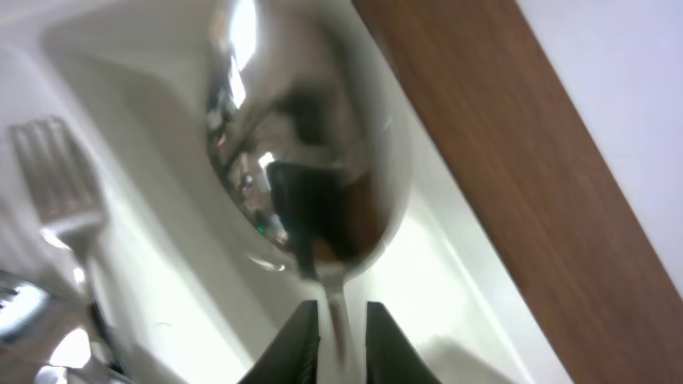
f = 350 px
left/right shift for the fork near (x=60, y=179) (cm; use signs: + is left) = 12.7
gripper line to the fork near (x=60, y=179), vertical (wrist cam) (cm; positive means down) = -1.1
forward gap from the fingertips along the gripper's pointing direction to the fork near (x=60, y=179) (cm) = 7.2
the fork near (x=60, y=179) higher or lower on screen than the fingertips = higher
